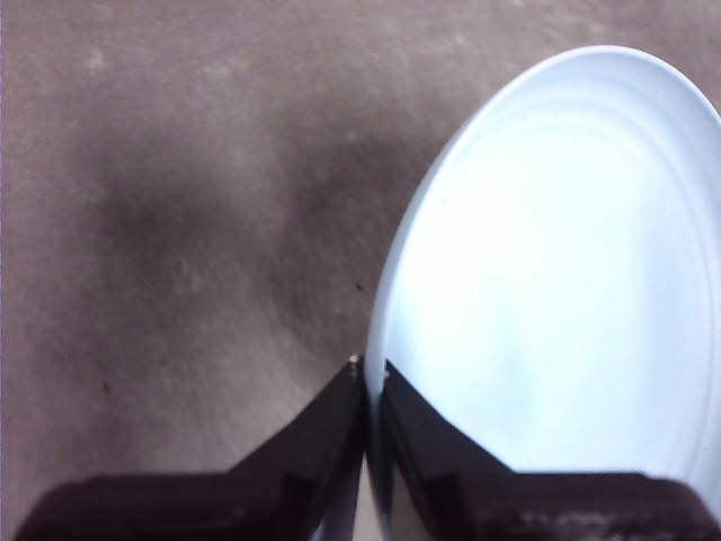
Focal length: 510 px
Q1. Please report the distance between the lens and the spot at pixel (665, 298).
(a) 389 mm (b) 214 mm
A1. b

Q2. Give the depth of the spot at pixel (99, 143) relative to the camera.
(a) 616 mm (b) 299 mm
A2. b

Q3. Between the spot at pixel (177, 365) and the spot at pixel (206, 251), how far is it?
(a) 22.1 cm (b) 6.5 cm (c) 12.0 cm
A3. b

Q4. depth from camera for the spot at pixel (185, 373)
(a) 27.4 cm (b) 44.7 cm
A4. a

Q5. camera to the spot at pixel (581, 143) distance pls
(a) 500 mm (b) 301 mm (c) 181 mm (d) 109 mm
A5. c

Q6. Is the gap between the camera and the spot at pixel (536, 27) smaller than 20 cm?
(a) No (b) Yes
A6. a

